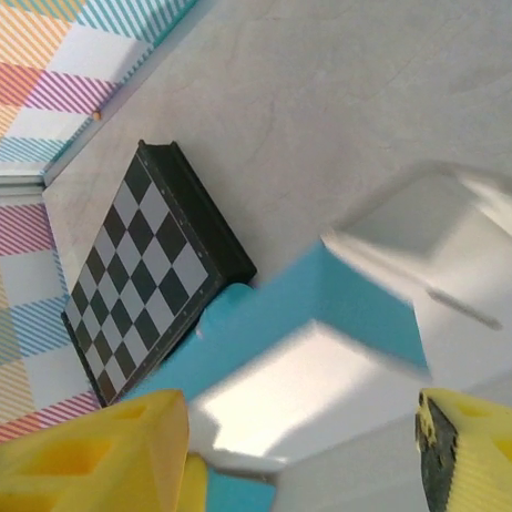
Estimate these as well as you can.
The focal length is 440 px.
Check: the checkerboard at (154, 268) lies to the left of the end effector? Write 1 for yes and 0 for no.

1

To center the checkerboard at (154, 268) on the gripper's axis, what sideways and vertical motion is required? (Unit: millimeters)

Left 151 millimeters; down 153 millimeters.

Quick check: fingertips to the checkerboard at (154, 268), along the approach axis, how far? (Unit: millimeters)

338 millimeters.

